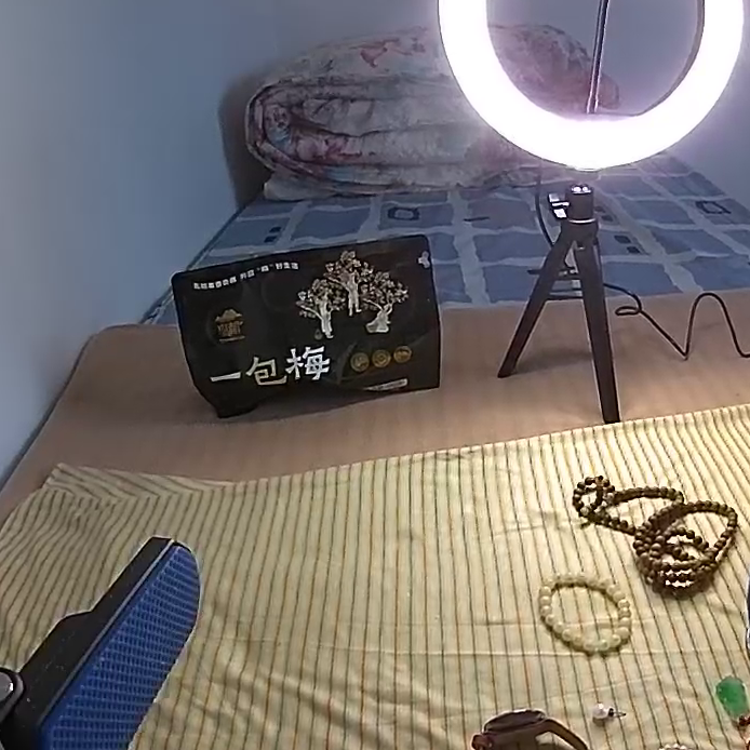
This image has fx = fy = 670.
Swinging the camera to the right, is the brown leather watch lost from view later or earlier than the middle of the current shot? -> Later.
Suppose a robot must pull the brown leather watch, not push it, so it ends up further off-centre in the image. Which side of the brown leather watch should the gripper hold, right or left? -> Right.
